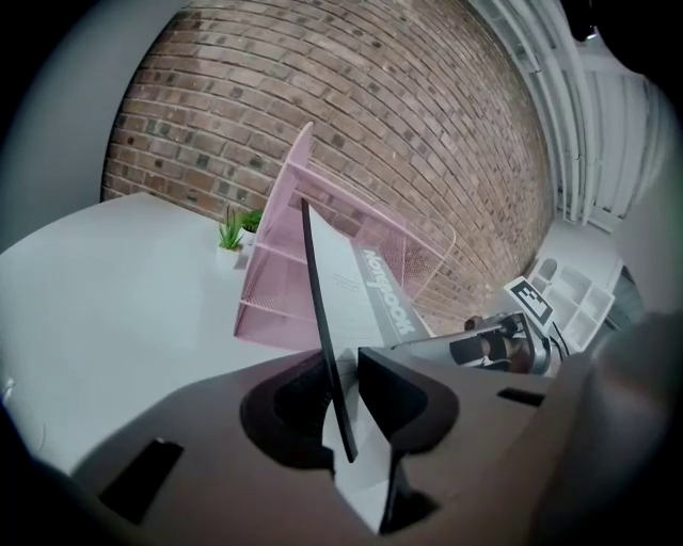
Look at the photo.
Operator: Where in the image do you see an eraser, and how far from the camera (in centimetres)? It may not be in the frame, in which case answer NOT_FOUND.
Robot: NOT_FOUND
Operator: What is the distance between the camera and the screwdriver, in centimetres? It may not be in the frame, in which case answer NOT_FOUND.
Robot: NOT_FOUND
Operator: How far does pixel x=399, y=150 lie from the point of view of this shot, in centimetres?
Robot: 47.7 centimetres
